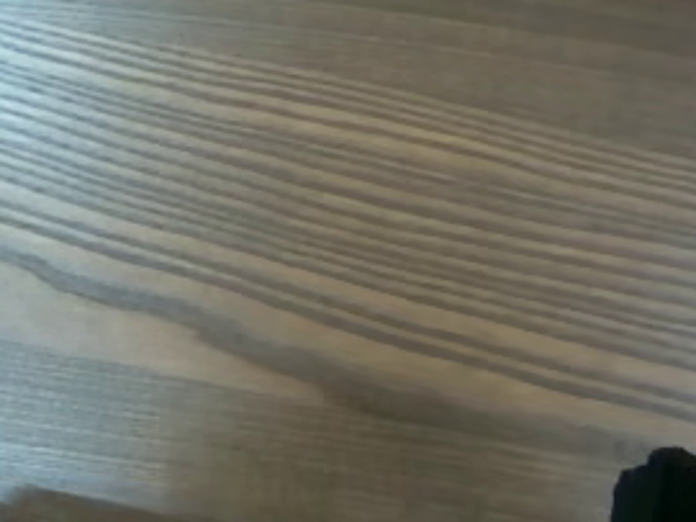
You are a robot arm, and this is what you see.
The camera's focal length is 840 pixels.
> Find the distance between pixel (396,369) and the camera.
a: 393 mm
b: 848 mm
a
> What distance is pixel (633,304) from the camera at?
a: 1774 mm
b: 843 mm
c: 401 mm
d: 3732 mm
c
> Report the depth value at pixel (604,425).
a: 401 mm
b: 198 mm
a
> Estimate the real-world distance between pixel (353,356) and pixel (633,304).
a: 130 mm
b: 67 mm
a
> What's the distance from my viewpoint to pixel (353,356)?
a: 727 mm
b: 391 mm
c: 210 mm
b
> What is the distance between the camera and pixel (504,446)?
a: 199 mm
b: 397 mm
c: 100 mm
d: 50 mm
b
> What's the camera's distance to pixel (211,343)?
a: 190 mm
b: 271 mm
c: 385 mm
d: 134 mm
c
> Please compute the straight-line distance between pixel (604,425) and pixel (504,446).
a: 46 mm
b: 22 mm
a
